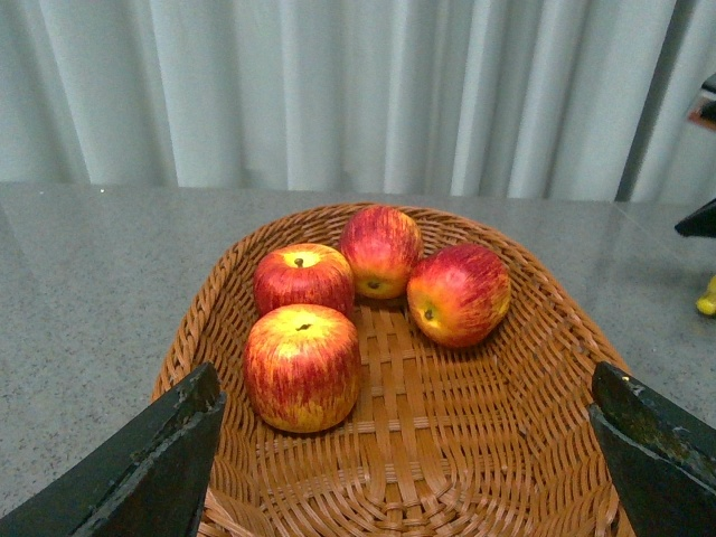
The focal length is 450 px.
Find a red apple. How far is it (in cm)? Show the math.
Position in the image: (382, 239)
Edges: (358, 293), (398, 209)
Size in the image = √((398 − 358)² + (293 − 209)²) = 93 px
Physical size ≈ 7.5 cm
Distance = focal length × physical size / size in the image = 450 × 7.5 / 93 = 36.3 cm
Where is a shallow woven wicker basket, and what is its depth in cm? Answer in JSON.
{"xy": [465, 442], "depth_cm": 25.5}
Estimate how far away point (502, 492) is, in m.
0.228
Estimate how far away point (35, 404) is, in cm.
29.0
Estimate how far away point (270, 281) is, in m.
0.295
